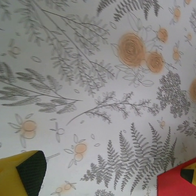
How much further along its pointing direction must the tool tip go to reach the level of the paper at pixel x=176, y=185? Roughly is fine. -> Around 11 cm to go.
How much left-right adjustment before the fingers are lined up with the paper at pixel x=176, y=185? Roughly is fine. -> Looks like 10 cm to the right.
